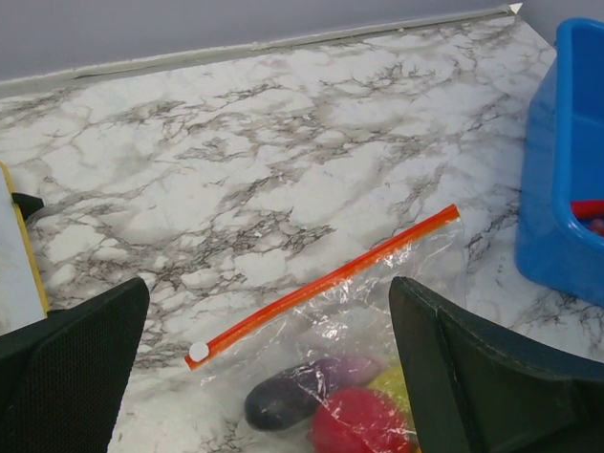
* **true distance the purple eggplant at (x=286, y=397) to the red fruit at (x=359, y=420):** 6.0cm
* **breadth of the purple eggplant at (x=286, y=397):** 3.4cm
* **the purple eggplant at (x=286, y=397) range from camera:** 32.9cm
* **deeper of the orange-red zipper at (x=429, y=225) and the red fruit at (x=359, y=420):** The orange-red zipper
